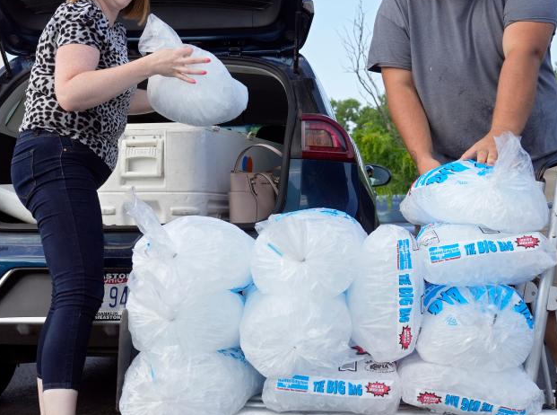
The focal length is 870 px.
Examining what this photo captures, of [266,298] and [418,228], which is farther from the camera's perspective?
[418,228]

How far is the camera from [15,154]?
2925 millimetres

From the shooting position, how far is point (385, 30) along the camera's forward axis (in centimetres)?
318

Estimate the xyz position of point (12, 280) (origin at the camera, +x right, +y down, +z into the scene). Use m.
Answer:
(-1.01, 0.28, 3.34)

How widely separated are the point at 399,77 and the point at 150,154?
1179 millimetres

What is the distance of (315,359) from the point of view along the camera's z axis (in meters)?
2.30

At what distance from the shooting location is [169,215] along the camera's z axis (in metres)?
3.73

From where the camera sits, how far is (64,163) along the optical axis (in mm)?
2844

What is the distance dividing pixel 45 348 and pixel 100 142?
696 millimetres

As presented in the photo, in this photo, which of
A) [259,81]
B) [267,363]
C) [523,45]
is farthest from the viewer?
[259,81]

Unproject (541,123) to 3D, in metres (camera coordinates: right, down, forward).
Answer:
(0.93, -0.30, 3.06)

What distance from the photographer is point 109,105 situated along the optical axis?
296 cm

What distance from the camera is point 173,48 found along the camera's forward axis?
2842 mm

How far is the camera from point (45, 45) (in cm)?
287

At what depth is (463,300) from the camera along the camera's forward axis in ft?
7.78

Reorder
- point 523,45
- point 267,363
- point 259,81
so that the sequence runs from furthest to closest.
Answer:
1. point 259,81
2. point 523,45
3. point 267,363

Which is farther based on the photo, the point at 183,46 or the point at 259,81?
the point at 259,81

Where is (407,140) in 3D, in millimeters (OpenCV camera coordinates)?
(459, -237, 3080)

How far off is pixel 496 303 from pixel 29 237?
6.15ft

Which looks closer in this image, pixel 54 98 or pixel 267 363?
pixel 267 363

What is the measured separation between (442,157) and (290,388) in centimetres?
122

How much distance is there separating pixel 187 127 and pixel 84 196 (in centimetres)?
100

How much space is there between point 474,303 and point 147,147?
72.9 inches
